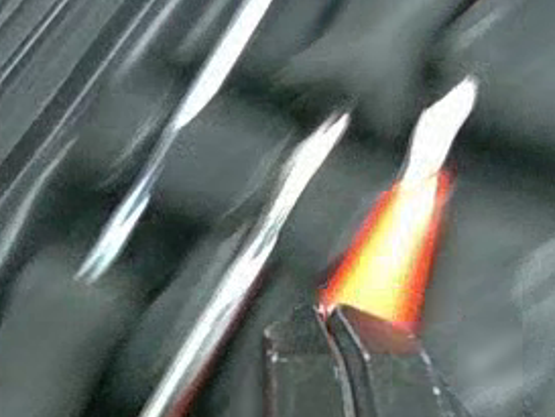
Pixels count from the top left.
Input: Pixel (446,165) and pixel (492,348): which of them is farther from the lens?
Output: pixel (446,165)
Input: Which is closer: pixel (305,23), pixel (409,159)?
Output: pixel (409,159)
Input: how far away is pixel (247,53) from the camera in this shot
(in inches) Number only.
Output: 6.0
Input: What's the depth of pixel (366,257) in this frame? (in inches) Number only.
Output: 4.7
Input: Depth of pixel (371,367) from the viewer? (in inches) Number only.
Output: 2.8
